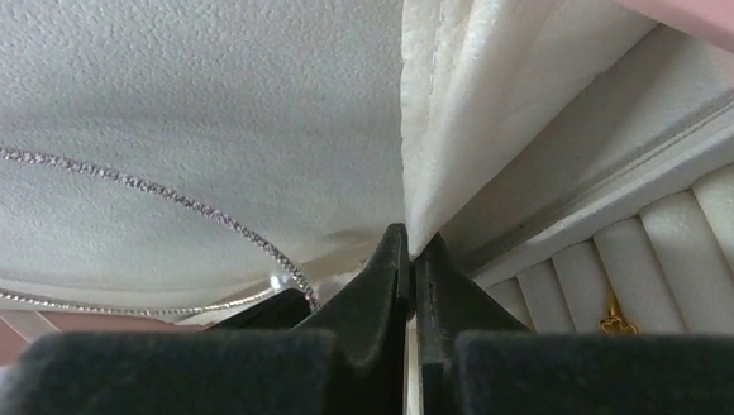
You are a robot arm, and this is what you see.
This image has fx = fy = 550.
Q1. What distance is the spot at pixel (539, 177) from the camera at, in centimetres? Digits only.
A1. 11.5

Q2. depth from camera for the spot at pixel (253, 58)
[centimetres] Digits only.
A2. 11.3

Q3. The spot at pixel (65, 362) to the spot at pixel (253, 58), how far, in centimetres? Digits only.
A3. 8.8

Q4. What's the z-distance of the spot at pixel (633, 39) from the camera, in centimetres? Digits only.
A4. 9.1

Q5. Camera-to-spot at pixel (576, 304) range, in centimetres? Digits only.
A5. 12.0

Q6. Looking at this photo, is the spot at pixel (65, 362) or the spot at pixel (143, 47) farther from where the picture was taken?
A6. spot at pixel (143, 47)

